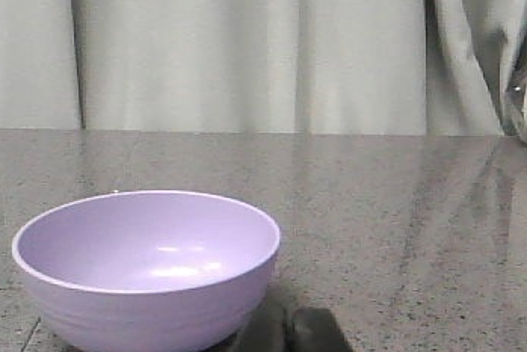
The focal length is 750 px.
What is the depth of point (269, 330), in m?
0.108
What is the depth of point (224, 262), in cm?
43.5
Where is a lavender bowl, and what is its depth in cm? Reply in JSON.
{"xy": [138, 275], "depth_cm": 43.6}
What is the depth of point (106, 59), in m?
0.817
